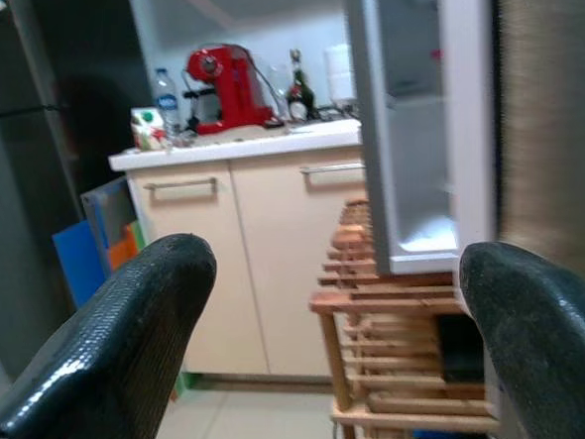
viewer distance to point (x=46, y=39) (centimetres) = 105.2
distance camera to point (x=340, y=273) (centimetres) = 63.4
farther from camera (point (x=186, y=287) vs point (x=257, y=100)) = point (x=257, y=100)
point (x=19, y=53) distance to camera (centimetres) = 99.7
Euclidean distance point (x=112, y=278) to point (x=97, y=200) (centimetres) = 107.4
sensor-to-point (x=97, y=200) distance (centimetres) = 103.9
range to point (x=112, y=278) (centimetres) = 7.3
